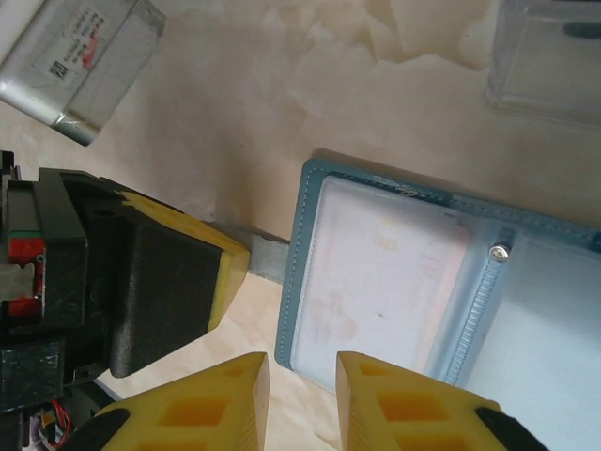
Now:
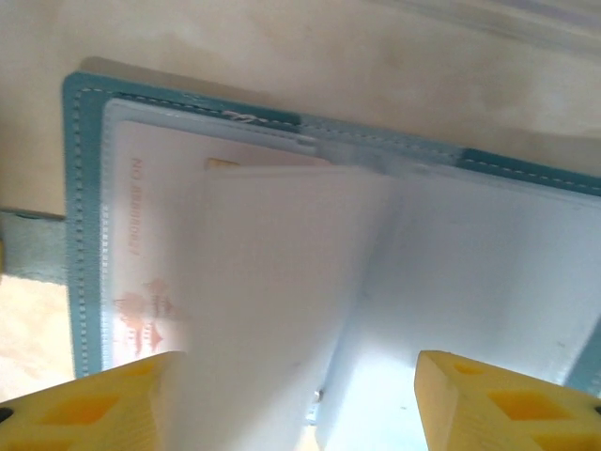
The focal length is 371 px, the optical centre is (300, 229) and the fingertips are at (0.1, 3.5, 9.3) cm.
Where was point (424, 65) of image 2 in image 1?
[550, 158]
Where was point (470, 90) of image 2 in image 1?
[594, 178]
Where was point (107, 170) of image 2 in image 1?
[318, 217]
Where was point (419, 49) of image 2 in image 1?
[545, 147]
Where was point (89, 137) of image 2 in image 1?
[312, 196]
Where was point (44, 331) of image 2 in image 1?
[263, 314]
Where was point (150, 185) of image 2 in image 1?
[341, 230]
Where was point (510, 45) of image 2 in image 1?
out of view
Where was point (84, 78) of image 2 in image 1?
[314, 162]
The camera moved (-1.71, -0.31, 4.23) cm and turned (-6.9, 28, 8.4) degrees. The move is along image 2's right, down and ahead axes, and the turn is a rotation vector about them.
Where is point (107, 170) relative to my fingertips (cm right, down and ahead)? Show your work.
Match in image 1: (318, 217)
Lens distortion: small, but there's too little parallax to triangulate reliably
Depth by eye ≈ 9.3 cm
Right of the camera = (x − centre x) × depth / focal length = (107 − 300) × 9.3 / 371 = -4.8 cm
Down from the camera = (y − centre y) × depth / focal length = (170 − 229) × 9.3 / 371 = -1.5 cm
From the fingertips = (right, down, depth) − fingertips = (-4.8, -1.5, 9.3) − (0.1, 3.5, 9.3) = (-4.9, -5.0, 0.0) cm
Between the fingers? no
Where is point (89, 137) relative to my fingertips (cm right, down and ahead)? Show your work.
Match in image 1: (312, 196)
Lens distortion: small, but there's too little parallax to triangulate reliably
Depth by eye ≈ 9.2 cm
Right of the camera = (x − centre x) × depth / focal length = (89 − 300) × 9.2 / 371 = -5.2 cm
Down from the camera = (y − centre y) × depth / focal length = (137 − 229) × 9.2 / 371 = -2.3 cm
From the fingertips = (right, down, depth) − fingertips = (-5.2, -2.3, 9.2) − (0.1, 3.5, 9.3) = (-5.3, -5.8, -0.1) cm
Between the fingers? no
